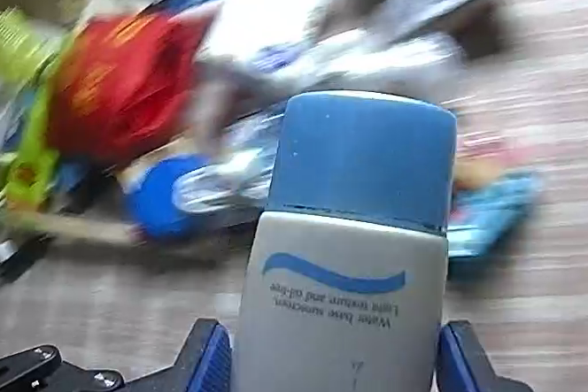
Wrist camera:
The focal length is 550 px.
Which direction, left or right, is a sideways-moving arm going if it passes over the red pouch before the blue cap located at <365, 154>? Right.
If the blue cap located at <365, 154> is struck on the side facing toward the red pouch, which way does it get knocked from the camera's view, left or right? Right.
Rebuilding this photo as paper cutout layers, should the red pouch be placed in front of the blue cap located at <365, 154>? No.
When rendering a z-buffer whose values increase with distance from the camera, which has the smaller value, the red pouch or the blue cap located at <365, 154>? The blue cap.
